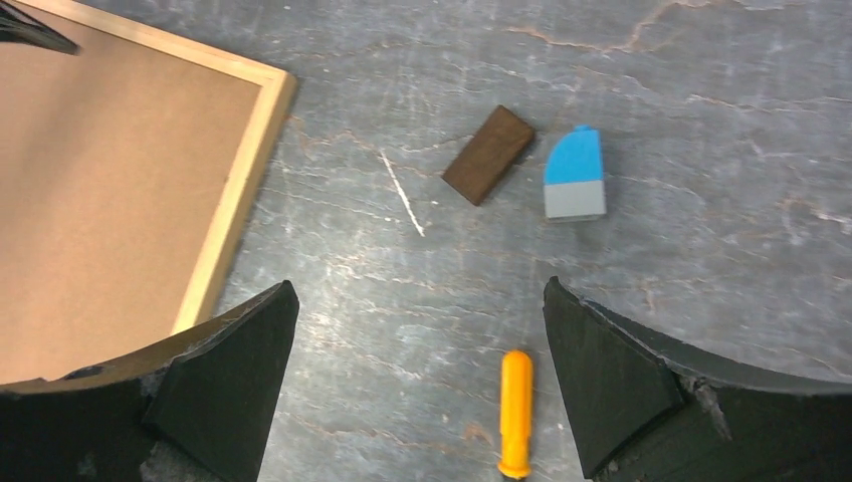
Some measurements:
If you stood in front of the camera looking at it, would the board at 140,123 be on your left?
No
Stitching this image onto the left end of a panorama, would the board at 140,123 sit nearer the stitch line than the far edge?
No
